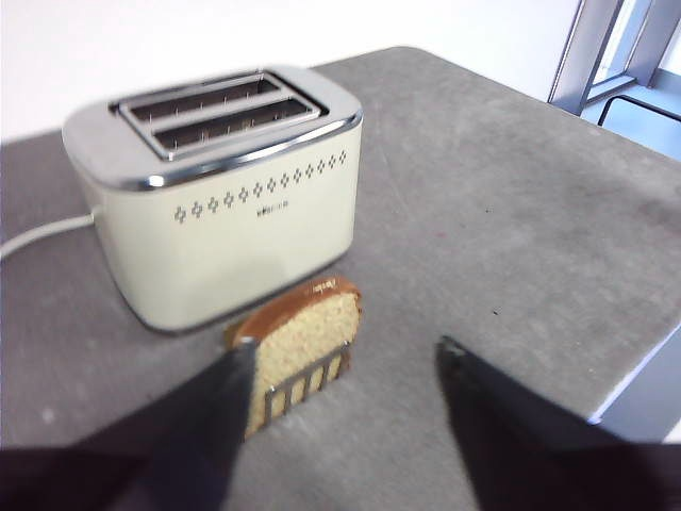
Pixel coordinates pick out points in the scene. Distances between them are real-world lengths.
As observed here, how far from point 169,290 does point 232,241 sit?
68 millimetres

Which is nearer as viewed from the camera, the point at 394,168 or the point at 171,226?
the point at 171,226

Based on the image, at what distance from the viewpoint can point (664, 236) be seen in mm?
630

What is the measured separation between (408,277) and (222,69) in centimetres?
55.7

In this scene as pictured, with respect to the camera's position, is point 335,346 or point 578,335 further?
point 578,335

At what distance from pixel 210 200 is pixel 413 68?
0.746m

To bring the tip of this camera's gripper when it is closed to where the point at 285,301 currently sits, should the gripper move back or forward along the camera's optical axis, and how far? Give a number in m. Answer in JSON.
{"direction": "forward", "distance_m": 0.195}

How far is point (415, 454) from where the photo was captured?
0.395m

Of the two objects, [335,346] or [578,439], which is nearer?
[578,439]

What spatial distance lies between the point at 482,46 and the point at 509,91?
15.17 inches

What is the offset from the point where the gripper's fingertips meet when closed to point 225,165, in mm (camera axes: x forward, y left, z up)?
(242, 95, 97)

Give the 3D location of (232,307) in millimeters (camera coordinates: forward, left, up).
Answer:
(473, 113, -50)

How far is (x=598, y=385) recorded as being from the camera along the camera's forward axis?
1.486 feet

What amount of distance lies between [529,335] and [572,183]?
32.8 cm

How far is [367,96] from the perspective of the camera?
89.3 cm

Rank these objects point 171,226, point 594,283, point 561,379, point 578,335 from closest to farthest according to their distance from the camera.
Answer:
1. point 171,226
2. point 561,379
3. point 578,335
4. point 594,283

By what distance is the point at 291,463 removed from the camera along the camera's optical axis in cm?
38.4

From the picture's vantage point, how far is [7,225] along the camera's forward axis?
22.78 inches

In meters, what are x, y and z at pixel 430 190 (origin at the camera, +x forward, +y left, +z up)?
(0.686, -0.116, 0.094)

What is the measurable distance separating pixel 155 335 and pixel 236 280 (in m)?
0.101

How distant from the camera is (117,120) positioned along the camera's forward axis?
1.326 ft

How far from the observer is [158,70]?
0.791m

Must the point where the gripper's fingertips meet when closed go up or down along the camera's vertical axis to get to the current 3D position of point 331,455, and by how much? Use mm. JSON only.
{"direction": "down", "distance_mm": 134}

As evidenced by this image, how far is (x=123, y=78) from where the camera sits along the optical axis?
2.499 feet

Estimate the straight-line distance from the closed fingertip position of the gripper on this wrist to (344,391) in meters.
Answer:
0.317

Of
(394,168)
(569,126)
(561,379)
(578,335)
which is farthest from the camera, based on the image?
(569,126)

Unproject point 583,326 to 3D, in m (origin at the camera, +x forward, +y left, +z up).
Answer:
(0.508, -0.246, -0.073)
